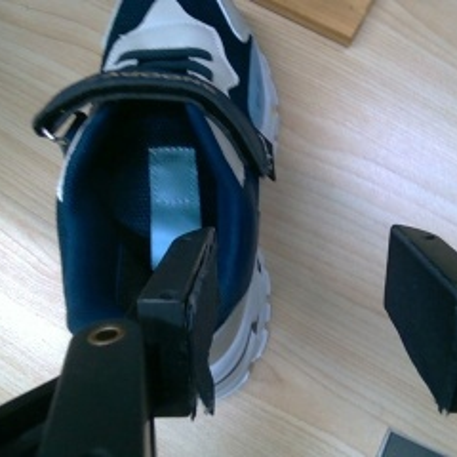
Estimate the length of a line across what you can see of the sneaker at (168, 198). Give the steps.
Physical span ~ 7.1 cm
Edge pixels: (58, 198), (258, 198)
Span in the image = 258 - 58 = 200 px
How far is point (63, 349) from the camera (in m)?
0.218
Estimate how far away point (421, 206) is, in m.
0.231
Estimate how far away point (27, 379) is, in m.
0.216
